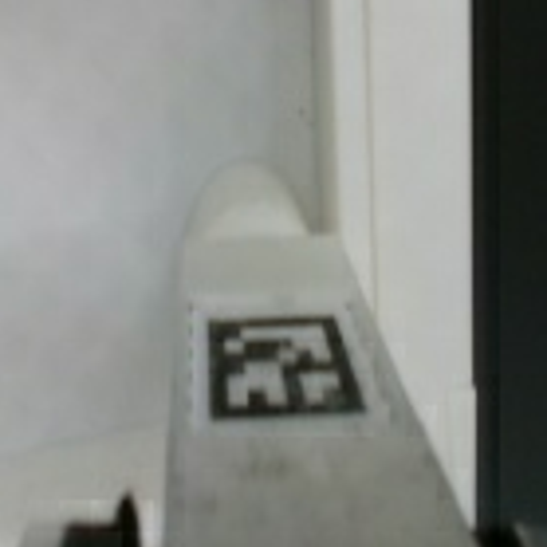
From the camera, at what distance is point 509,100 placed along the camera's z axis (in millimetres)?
157

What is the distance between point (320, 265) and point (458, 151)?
3.7 centimetres

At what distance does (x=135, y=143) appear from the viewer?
146 mm

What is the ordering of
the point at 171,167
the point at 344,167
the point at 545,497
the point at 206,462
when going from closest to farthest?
the point at 206,462 < the point at 344,167 < the point at 171,167 < the point at 545,497

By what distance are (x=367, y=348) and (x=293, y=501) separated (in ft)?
0.086

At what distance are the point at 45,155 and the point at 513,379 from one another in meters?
0.125

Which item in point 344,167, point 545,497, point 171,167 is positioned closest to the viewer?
point 344,167

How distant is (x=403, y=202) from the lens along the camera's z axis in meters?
0.129

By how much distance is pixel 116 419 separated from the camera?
0.515 feet

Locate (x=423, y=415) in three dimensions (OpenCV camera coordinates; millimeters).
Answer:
(32, 17, 137)

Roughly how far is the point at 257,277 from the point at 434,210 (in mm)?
45

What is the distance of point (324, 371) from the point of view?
0.085m

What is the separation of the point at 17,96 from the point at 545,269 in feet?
0.440

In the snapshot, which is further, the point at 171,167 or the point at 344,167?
the point at 171,167

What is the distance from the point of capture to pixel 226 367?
8.5 cm

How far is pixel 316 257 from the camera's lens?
111 millimetres

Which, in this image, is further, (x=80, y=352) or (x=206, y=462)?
(x=80, y=352)

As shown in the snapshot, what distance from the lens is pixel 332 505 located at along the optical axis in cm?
6.7

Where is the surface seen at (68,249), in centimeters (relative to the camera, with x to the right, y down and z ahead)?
(-4.9, -0.3, 14.8)

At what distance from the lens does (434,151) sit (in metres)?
0.128

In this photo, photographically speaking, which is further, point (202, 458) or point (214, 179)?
point (214, 179)

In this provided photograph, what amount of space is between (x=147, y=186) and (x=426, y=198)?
0.065 meters

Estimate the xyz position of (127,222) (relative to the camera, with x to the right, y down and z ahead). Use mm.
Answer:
(-35, -7, 149)
